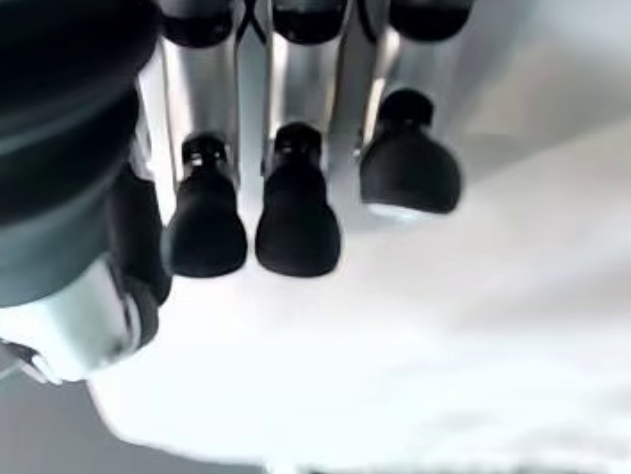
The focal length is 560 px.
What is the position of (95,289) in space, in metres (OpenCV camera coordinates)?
(-0.036, 0.009, 0.089)

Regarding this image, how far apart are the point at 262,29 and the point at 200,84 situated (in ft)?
0.070

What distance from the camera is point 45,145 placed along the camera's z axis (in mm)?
58

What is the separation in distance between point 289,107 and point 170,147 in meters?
0.029

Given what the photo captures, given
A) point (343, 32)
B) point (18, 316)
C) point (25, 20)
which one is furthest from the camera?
point (343, 32)

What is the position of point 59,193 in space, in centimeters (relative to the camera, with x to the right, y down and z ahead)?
(-3.0, -0.5, 6.2)

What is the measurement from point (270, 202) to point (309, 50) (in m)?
0.032

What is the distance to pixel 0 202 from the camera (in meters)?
0.058

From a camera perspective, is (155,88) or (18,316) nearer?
(18,316)

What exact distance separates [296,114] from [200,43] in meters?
0.027

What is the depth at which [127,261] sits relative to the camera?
0.380ft

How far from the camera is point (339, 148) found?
14.9cm

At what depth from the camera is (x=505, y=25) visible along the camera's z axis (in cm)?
16.0

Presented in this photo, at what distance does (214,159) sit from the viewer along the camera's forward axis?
12.6 cm

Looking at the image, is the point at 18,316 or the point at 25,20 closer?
the point at 25,20

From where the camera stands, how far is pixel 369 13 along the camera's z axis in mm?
110

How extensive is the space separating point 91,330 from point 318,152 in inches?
2.53

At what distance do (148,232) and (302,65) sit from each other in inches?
1.92

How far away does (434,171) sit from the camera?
0.389 ft

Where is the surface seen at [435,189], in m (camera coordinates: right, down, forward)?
(0.023, -0.009, 0.119)

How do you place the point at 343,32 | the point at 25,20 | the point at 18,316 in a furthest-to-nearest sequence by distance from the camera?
the point at 343,32 > the point at 18,316 > the point at 25,20

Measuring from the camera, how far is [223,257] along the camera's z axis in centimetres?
12.0

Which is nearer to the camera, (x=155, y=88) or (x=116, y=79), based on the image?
(x=116, y=79)
